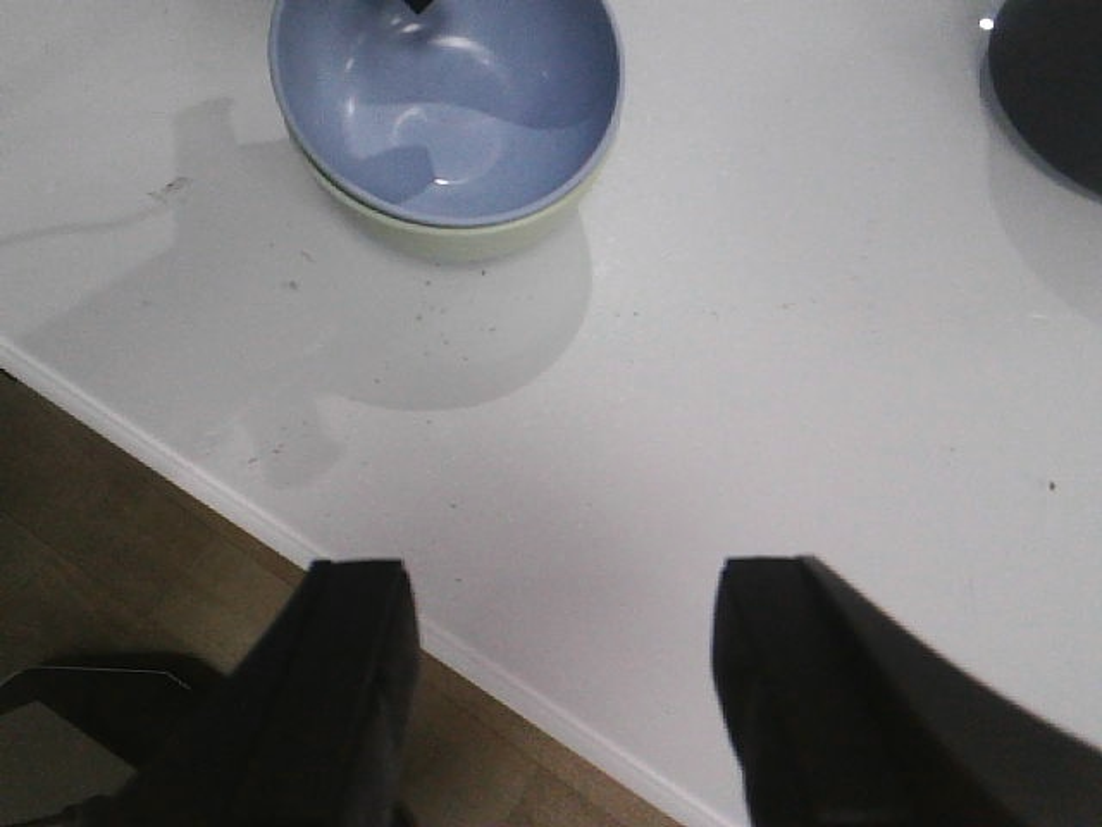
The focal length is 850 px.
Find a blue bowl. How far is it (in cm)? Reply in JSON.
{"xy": [465, 112], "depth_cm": 38.5}
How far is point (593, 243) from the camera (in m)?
0.39
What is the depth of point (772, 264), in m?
0.39
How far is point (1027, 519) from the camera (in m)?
0.35
